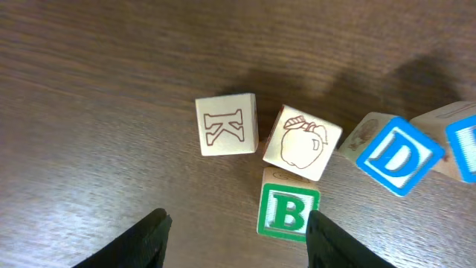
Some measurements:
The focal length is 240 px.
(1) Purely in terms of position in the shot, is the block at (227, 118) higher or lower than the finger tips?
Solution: Higher.
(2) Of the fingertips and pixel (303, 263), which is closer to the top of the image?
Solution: The fingertips.
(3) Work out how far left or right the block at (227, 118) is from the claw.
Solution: Left: 0.2 inches.
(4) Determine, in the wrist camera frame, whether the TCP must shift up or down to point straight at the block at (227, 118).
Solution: Up.
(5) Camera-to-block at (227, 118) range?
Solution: 4.9 inches.
